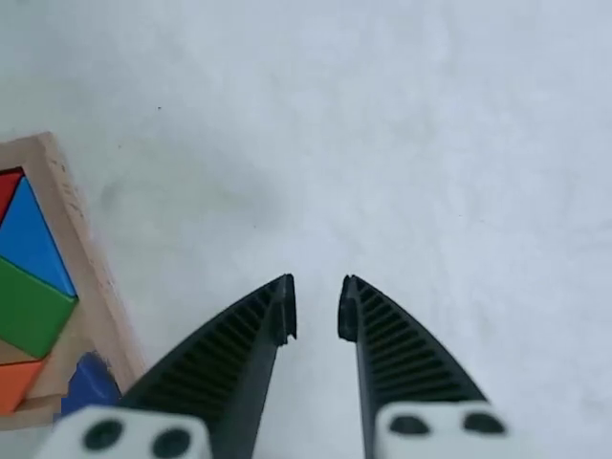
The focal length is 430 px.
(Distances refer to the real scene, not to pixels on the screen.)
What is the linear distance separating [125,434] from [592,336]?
0.170 metres

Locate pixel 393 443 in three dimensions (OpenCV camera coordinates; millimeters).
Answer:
(12, 35, 71)

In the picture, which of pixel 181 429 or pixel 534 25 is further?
pixel 534 25

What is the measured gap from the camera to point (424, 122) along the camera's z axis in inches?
5.64

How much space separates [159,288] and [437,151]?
117 millimetres

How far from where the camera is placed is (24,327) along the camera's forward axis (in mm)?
167

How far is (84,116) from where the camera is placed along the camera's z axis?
0.483 feet

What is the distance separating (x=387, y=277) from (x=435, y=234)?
24mm

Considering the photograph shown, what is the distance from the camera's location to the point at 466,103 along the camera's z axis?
5.52 inches

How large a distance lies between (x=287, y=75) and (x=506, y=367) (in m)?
0.142

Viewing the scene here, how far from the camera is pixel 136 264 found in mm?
168

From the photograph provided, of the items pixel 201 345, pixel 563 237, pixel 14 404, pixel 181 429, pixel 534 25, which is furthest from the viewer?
pixel 14 404

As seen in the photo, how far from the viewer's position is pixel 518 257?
0.521 feet

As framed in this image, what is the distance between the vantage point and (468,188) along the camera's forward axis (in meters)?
0.150

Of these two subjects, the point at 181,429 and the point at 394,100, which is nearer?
the point at 181,429

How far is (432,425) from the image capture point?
75 mm

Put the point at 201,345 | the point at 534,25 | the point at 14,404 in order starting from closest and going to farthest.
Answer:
the point at 201,345
the point at 534,25
the point at 14,404

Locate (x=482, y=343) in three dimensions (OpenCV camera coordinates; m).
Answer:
(0.066, 0.046, 0.173)

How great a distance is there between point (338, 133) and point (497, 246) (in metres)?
0.071

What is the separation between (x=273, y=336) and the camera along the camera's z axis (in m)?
0.119

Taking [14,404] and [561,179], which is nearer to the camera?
[561,179]

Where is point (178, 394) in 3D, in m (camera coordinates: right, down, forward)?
(-0.027, 0.032, 0.085)

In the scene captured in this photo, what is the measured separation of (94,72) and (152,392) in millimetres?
109
